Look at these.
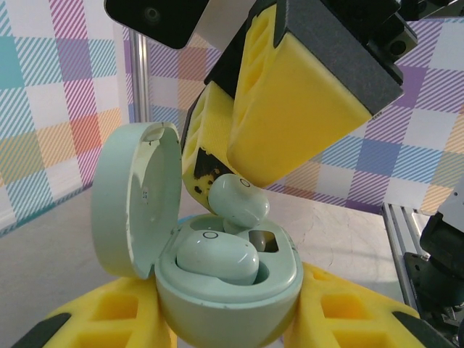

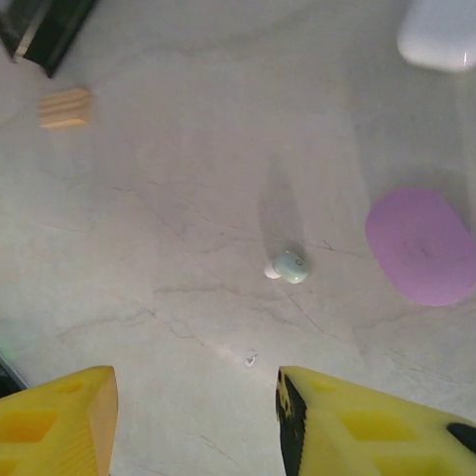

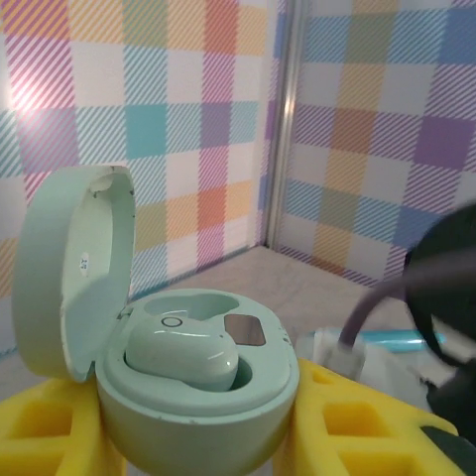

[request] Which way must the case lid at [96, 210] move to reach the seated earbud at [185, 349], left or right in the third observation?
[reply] right
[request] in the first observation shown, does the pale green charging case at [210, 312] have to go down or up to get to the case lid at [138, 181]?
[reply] up
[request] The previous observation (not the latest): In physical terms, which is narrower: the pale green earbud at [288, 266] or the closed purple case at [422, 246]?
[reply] the pale green earbud
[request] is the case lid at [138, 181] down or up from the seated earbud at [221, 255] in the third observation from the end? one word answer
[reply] up
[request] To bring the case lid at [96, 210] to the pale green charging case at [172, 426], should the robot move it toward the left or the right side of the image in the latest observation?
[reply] right
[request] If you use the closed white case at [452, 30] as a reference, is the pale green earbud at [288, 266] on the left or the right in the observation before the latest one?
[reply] left
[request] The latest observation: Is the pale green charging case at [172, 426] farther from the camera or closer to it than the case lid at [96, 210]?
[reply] closer
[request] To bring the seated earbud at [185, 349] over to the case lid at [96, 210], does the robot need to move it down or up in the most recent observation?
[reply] up
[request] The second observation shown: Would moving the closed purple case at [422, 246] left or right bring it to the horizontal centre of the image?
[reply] left
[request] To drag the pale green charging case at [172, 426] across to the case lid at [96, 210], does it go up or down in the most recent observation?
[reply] up
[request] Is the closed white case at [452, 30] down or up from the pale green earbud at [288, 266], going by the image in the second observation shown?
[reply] up
